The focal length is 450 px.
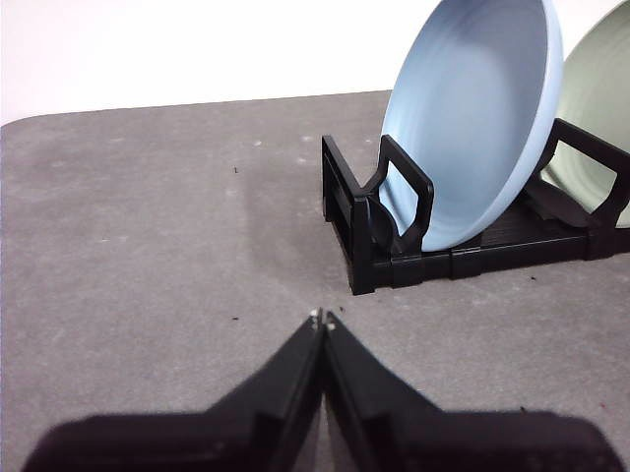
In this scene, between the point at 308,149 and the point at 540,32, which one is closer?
the point at 540,32

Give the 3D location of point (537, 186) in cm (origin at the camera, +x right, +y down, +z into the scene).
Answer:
(19.4, -4.5, 40.5)

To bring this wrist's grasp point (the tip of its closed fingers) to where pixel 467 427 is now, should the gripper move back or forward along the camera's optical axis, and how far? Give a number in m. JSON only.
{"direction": "back", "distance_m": 0.069}

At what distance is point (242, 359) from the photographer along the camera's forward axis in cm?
27.1

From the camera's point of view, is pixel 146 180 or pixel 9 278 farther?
pixel 146 180

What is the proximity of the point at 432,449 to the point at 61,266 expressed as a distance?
1.214ft

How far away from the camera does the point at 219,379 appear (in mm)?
259

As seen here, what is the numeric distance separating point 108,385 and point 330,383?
20.2 cm

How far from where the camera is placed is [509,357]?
0.879 feet

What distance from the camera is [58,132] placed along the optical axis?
2.000 ft

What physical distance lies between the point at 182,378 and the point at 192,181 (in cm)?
26.4

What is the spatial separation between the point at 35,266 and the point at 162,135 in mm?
287

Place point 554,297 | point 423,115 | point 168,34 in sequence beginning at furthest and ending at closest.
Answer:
point 168,34
point 423,115
point 554,297

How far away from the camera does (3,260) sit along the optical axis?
36.1cm

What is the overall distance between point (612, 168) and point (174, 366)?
1.109 feet

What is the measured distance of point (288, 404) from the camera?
0.264 feet

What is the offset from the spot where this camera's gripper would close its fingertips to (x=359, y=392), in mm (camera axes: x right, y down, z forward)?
(6, 0, -39)

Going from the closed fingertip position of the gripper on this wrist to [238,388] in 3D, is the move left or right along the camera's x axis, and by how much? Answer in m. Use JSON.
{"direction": "left", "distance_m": 0.017}

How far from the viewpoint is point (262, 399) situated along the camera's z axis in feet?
0.269

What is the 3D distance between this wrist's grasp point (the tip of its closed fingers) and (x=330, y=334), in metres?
0.012

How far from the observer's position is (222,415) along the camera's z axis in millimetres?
58

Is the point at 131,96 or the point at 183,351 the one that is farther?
the point at 131,96

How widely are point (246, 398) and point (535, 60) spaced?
26.2cm

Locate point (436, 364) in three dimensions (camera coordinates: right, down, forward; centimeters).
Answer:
(6.8, 7.6, 26.5)

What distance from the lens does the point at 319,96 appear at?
722 millimetres

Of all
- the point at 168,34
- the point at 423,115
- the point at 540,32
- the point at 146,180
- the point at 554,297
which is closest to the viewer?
the point at 540,32

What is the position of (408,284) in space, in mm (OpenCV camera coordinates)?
(63, 35, 327)
